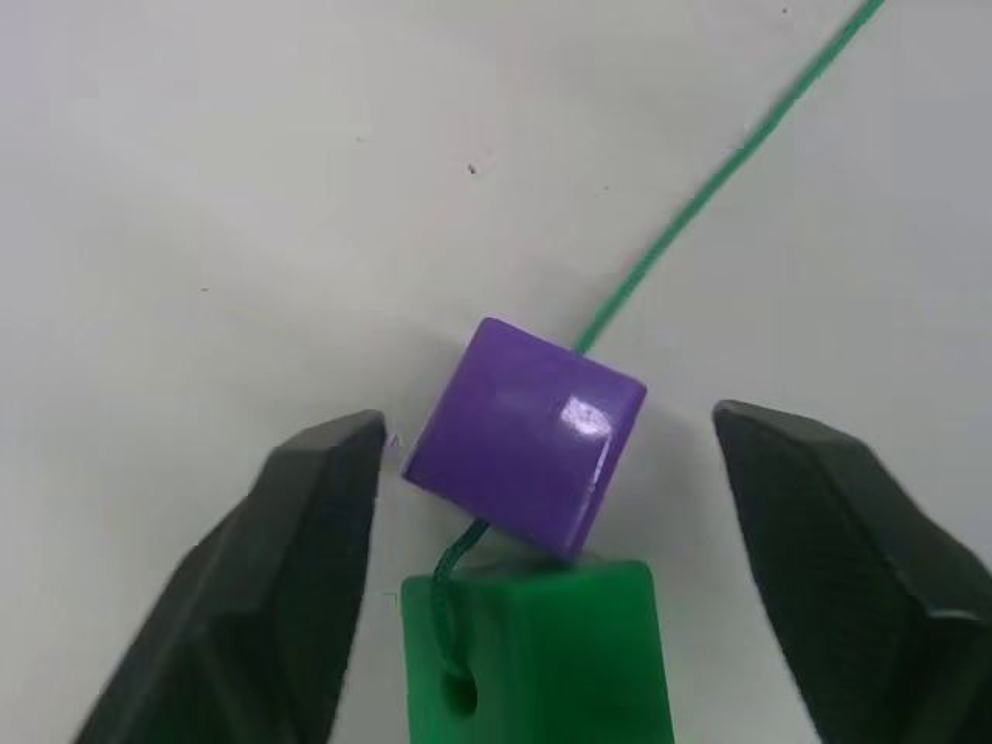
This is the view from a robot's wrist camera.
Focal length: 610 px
The camera is separated from the dark green block at (537, 651) by 8 centimeters.
A grasp on the purple block at (527, 434) requires a jaw opening of about 3 centimeters.
The range from the camera to the purple block at (527, 434) is 10 centimeters.
